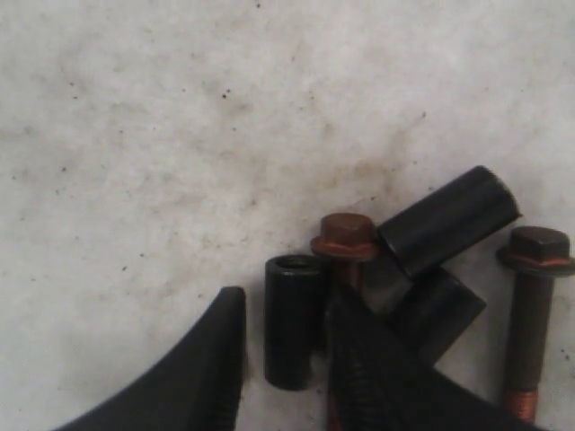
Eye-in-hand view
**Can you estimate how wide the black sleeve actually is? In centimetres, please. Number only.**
1.6

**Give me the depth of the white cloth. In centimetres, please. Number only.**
12.7

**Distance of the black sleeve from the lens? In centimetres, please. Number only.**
11.8

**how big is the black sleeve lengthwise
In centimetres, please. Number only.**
3.6

